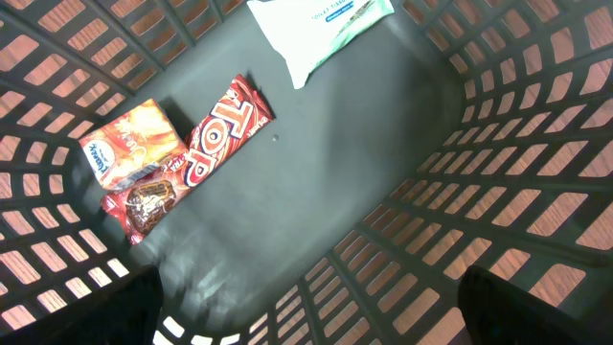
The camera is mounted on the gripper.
To move the orange snack pack located at (130, 147) off the picture by the shortest route, should it be slid right or left?

left

Suppose a check flags an error unless the orange snack pack located at (130, 147) sits right of the gripper from the camera's view. Would the check pass?

no

If you read the image row by row starting at the top edge, which of the mint wipes pack located at (309, 27) or the orange snack pack located at (130, 147) comes up first?

the mint wipes pack

